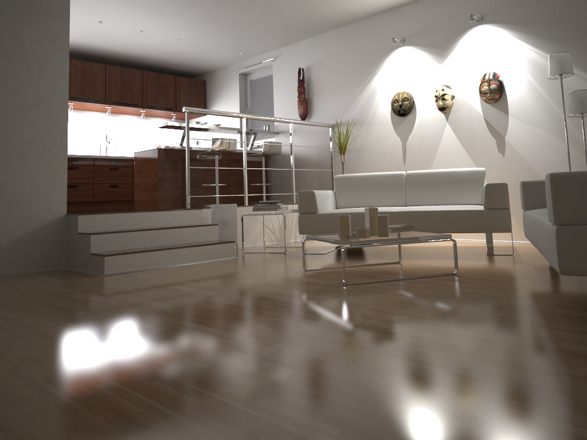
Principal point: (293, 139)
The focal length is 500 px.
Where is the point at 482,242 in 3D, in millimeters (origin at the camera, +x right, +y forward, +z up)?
(1912, 5080, -1042)

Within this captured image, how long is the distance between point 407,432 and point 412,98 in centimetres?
509

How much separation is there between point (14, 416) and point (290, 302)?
1421mm

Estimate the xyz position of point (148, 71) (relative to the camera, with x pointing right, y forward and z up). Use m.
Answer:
(-2.39, 8.25, 1.12)

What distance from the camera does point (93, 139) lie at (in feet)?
26.7

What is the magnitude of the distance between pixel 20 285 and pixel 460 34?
4786mm

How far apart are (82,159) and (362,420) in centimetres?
700

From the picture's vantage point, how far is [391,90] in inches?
243

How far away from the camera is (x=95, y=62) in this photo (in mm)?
8071

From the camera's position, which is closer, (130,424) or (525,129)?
(130,424)

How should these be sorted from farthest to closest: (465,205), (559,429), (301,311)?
(465,205)
(301,311)
(559,429)

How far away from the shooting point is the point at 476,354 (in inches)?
62.7

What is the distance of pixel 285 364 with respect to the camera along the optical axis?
61.6 inches

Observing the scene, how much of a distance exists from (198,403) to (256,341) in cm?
56

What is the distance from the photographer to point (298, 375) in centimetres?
146

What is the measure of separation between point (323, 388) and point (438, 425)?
34cm

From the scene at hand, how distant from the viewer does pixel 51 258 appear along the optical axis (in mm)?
4134

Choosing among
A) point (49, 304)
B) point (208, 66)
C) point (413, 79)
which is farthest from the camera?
point (208, 66)

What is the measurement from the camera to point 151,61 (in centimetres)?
812

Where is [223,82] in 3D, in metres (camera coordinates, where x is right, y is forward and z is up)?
(-1.20, 8.67, 0.98)

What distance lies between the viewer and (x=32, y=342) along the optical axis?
192 centimetres

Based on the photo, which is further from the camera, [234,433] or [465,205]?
[465,205]

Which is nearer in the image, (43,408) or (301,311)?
(43,408)
